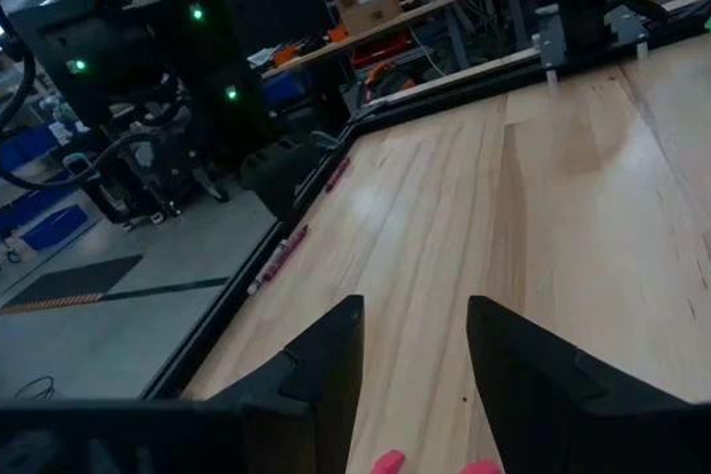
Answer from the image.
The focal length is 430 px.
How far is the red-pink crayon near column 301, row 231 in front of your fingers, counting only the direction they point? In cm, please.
37.6 centimeters
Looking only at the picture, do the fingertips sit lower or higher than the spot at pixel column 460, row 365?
Higher
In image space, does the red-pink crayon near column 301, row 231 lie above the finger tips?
Yes
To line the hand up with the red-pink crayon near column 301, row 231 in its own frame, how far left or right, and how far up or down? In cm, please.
Left by 10.9 centimeters, down by 10.4 centimeters
